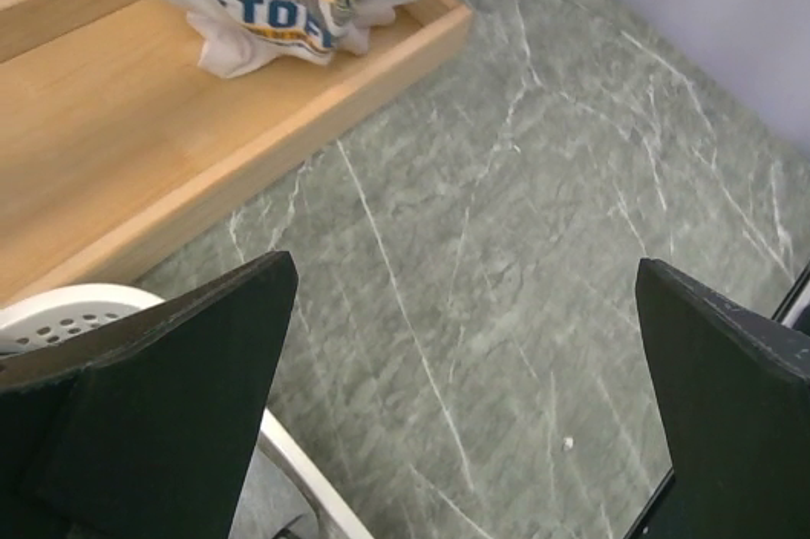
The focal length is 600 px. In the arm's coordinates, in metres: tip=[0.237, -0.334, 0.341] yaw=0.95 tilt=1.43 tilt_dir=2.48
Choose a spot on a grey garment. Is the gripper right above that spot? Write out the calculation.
Grey garment: at (273, 527)
Spot straight below the gripper: (361, 453)
Offset right in the picture ≈ -0.046 m
Offset up in the picture ≈ -0.051 m
Picture right, in the arm's axes = (cos(yaw), sin(yaw)) = (cos(0.95), sin(0.95)) = (0.582, 0.813)
Picture up, in the arm's axes = (-sin(yaw), cos(yaw)) = (-0.813, 0.582)
Move = offset right · picture right + offset up · picture up = -0.046 · (0.582, 0.813) + (-0.051) · (-0.813, 0.582) = (0.015, -0.067) m
New position = tip + move = (0.237, -0.334) + (0.015, -0.067) = (0.252, -0.401) m
Distance to move = √(0.015² + (-0.067)²) = 0.069 m
Lined up (within 0.02 m)? 0.069 ≥ 0.02, so no
